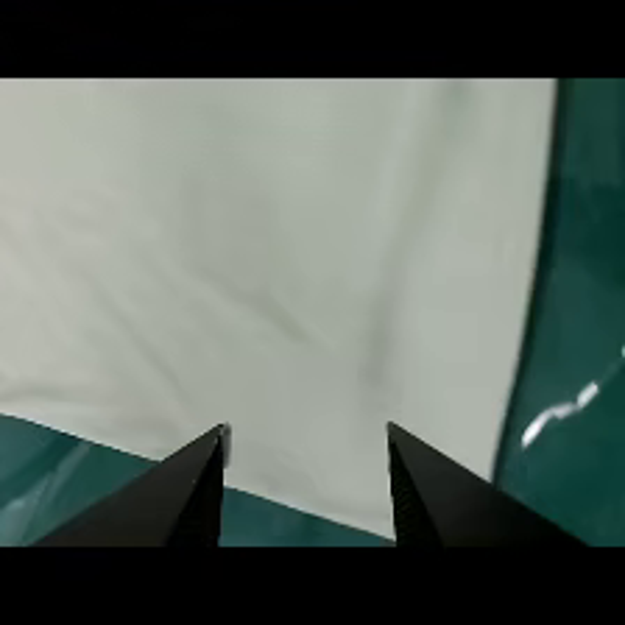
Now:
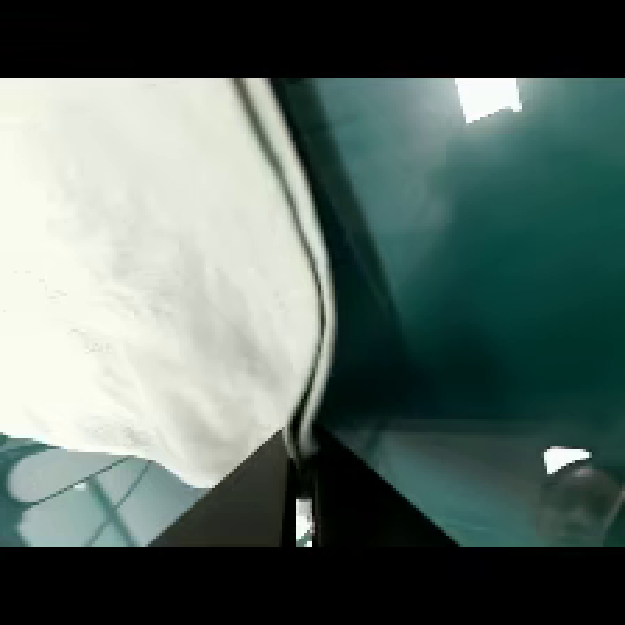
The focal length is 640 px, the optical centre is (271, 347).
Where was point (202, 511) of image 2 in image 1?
on the gripper
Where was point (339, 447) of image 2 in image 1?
on the gripper
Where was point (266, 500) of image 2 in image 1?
on the gripper
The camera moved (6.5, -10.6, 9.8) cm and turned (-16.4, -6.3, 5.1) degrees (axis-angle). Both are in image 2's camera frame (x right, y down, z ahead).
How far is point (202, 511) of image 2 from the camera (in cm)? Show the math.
Same point in image 1: it moves with the camera, so can't triangulate
Depth by eye ≈ 11.6 cm
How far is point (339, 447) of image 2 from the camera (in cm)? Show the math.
Same point in image 1: it moves with the camera, so can't triangulate
Depth by eye ≈ 14.6 cm
